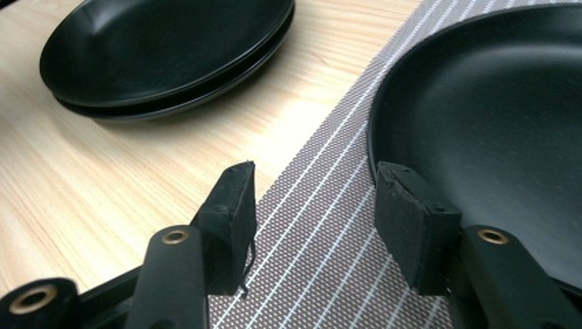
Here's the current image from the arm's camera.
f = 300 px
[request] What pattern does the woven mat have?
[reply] thin white stripes
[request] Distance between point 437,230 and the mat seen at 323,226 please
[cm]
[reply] 9.2 cm
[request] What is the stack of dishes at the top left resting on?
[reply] the light wooden table
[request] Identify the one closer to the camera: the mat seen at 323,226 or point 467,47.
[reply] the mat seen at 323,226
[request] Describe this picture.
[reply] A black two-fingered gripper is held over a light wooden table, with one black dish on a striped grey mat to the right and a stack of black dishes at the upper left.
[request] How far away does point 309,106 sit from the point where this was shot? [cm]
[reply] 21.0 cm
